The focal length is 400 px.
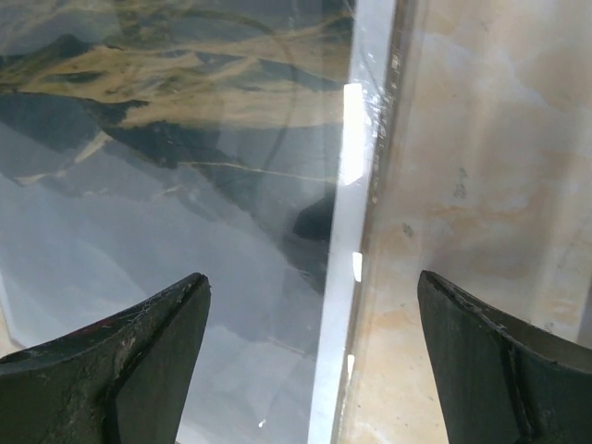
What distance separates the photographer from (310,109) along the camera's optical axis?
0.145 meters

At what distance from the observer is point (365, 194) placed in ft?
0.472

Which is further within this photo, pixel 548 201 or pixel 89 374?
pixel 548 201

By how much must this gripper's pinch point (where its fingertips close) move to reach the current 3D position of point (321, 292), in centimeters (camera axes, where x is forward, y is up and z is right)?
(2.0, -0.8, 0.4)

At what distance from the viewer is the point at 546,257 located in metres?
0.121

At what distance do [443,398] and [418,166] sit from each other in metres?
0.074

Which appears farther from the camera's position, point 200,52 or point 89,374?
point 200,52

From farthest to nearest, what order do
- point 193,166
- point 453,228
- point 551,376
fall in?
point 193,166, point 453,228, point 551,376

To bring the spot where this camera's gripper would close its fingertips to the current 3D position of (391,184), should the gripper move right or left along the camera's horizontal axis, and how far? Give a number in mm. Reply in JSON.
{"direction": "right", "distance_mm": 27}

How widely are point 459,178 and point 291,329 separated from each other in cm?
10.2

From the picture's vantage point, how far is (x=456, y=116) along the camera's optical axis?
12.1 cm

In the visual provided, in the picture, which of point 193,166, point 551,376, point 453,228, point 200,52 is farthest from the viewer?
point 193,166

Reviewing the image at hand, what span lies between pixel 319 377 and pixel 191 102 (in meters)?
0.136

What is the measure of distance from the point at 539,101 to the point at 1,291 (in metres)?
0.403

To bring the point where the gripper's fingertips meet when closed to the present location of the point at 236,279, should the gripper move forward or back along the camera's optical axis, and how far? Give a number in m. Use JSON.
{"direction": "forward", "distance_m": 0.044}

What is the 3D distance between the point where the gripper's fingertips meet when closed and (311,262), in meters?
0.019

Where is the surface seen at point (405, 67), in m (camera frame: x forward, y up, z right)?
(0.123, 0.049, 0.034)

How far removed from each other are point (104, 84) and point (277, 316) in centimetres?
13.9

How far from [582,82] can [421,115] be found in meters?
0.044

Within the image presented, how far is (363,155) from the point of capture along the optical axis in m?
0.140

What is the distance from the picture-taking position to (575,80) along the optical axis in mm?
103

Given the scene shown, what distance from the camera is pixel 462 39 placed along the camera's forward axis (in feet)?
0.371

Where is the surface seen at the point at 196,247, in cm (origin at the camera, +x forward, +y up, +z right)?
(20.1, -1.3, -4.9)

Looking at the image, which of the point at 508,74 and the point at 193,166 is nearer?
the point at 508,74

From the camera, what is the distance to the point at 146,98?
18.7cm

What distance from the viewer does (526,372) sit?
70 millimetres

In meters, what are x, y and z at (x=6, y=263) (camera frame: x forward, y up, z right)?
(0.322, -0.032, -0.223)
